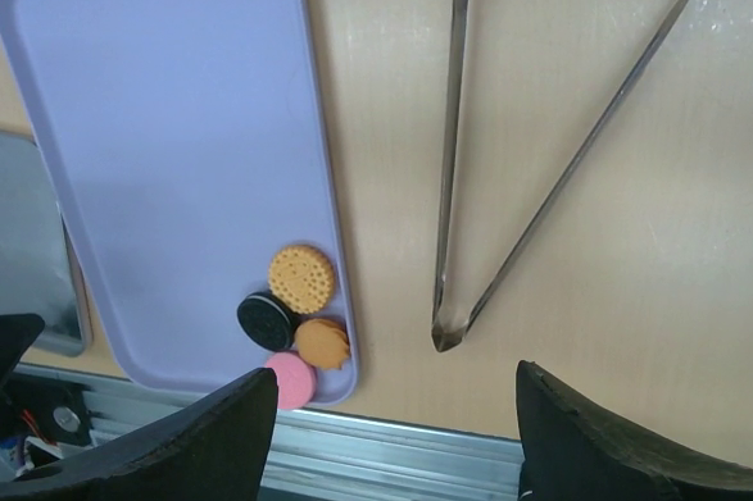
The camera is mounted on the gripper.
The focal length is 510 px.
Straight-line range from the fingertips to the tray at (175, 113): 276 mm.
From the fingertips, the distance to the pink cookie comes to 239 mm.
